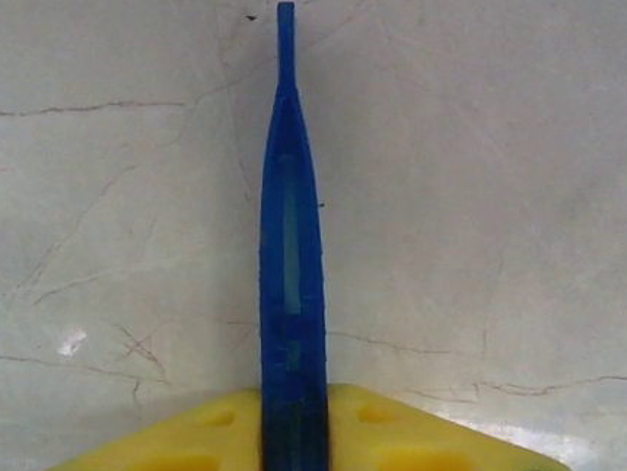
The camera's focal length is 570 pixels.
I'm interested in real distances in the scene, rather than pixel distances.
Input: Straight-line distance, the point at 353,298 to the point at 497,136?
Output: about 34 millimeters
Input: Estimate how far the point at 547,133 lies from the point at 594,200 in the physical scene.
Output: about 13 millimeters
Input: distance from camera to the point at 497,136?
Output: about 89 millimeters
